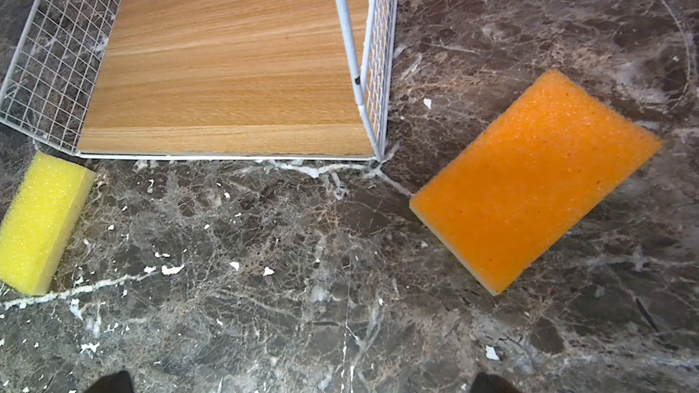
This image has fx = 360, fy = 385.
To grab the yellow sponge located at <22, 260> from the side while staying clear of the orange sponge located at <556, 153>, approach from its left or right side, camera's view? left
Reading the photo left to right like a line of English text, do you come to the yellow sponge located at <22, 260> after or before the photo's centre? before
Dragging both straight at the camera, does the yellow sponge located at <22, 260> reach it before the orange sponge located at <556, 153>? no
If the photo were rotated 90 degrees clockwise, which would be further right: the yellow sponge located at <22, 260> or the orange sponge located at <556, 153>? the orange sponge
